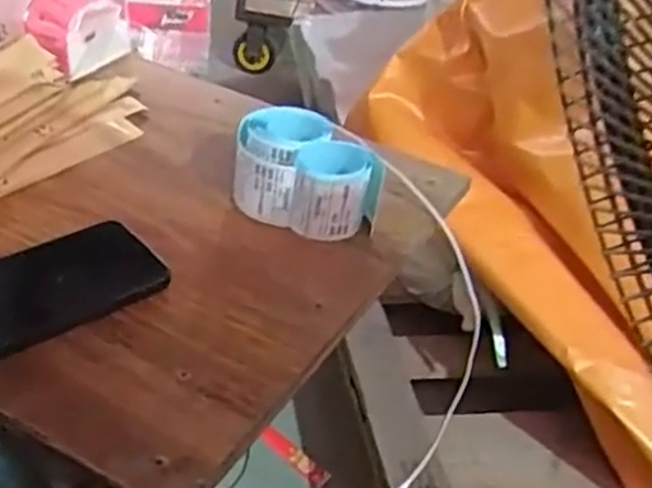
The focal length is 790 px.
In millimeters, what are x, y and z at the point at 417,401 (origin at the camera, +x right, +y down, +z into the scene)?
(136, 236, 1186)

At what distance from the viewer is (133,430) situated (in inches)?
16.66

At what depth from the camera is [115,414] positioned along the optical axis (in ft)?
1.41

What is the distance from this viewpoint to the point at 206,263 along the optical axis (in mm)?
555

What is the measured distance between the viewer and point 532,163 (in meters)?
1.15

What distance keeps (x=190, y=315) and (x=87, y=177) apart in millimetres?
186

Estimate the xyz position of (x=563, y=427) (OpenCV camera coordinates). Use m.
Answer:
(0.350, 0.272, 1.193)

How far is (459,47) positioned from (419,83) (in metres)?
0.10

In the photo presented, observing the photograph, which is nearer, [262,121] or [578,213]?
[262,121]

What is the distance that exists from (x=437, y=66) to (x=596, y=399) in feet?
1.73

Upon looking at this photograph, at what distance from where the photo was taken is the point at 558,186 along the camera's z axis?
1156 mm

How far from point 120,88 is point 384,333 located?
0.72 m

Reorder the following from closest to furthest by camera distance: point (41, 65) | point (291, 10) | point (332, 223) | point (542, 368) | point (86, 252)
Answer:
1. point (86, 252)
2. point (332, 223)
3. point (41, 65)
4. point (542, 368)
5. point (291, 10)

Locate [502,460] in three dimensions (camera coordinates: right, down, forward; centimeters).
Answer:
(24.3, 30.1, 111.0)

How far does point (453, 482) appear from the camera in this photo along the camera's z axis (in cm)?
105.1

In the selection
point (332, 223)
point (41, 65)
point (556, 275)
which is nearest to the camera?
point (332, 223)

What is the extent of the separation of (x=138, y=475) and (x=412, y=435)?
77.4cm

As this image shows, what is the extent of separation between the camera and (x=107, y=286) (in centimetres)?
50.4

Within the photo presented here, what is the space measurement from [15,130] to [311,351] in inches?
12.23

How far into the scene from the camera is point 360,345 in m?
1.30

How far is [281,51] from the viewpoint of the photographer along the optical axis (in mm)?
2321

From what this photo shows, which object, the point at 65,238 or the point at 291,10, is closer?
the point at 65,238
